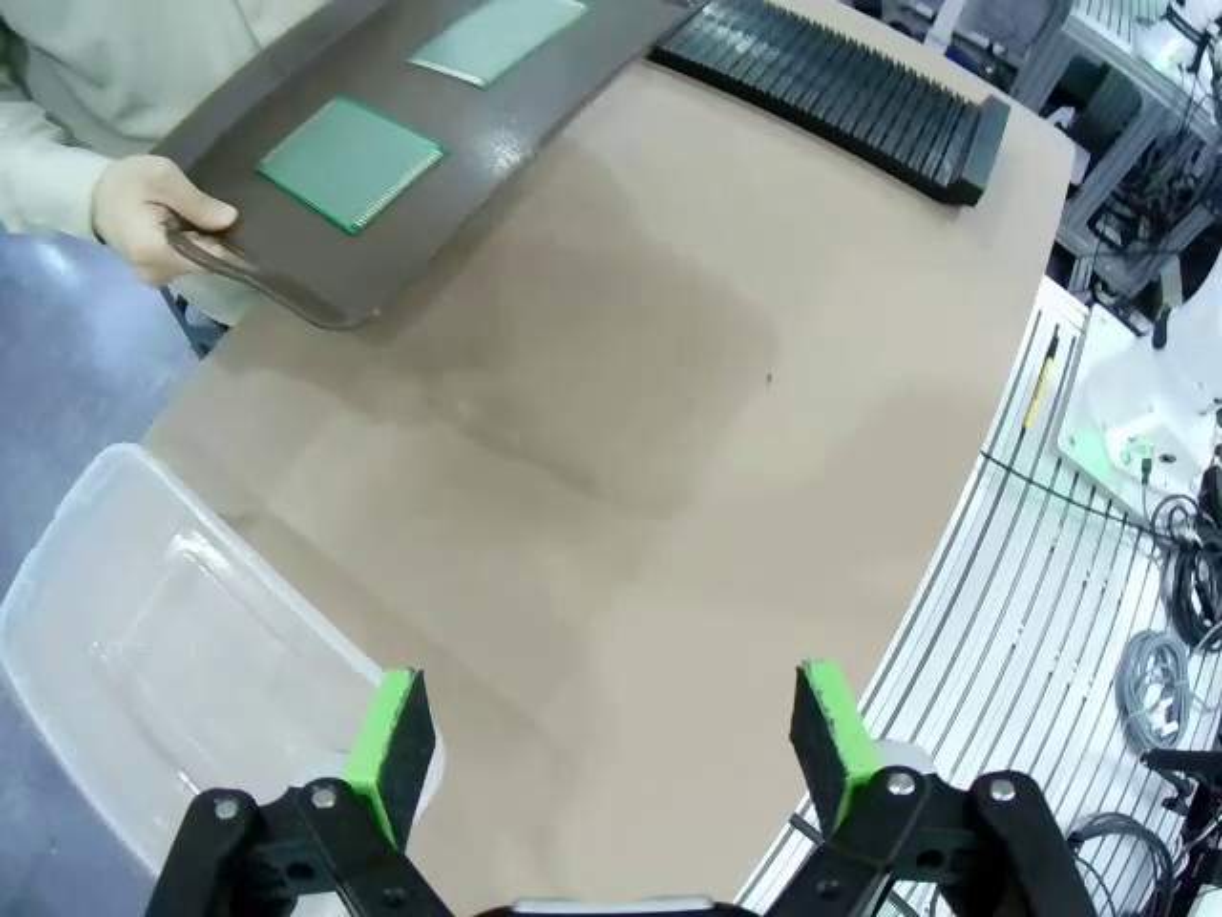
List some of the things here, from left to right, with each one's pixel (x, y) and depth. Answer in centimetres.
clear plastic bin: [159, 658]; 44.4 cm
green circuit board: [348, 161]; 38.3 cm
black slotted rack: [829, 85]; 63.6 cm

